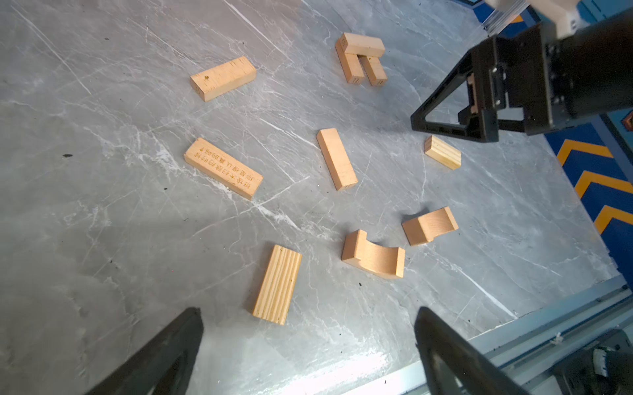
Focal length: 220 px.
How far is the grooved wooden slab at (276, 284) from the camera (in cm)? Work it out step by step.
Physical size ≈ 2.8 cm
Edge pixels: (263, 280), (293, 289)
Size in the image = √((293 - 263)² + (289 - 280)²) = 31 px
Depth = focal length × physical size / size in the image = 220 × 2.8 / 31 = 19.9 cm
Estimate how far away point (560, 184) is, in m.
0.472
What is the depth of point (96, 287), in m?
0.172
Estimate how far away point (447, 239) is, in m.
0.311
